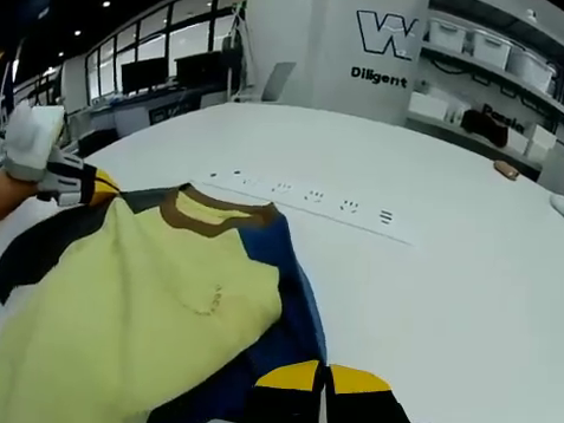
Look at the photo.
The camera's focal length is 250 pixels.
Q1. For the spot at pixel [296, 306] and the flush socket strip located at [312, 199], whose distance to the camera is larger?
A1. the flush socket strip located at [312, 199]

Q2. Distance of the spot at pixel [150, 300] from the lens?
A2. 13.2 centimetres

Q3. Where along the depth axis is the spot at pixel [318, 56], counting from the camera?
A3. 211.4 centimetres

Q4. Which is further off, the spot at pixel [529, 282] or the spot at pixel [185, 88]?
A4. the spot at pixel [185, 88]

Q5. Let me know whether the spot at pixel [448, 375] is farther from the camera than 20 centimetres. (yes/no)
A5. no

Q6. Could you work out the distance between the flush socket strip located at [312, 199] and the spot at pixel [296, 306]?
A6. 15.9 centimetres

